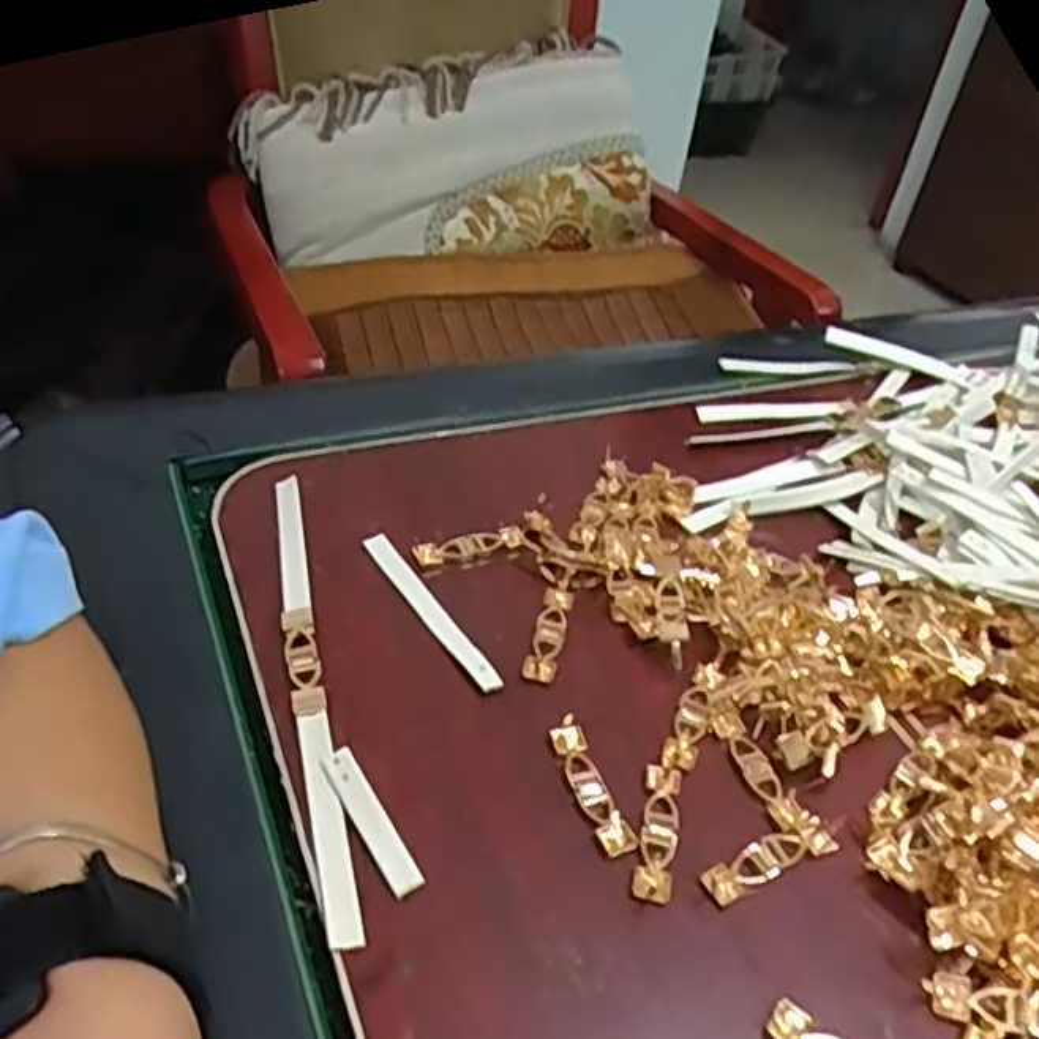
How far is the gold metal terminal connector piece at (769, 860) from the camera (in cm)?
31.3
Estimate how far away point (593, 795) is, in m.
0.324
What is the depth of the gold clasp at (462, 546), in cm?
41.5
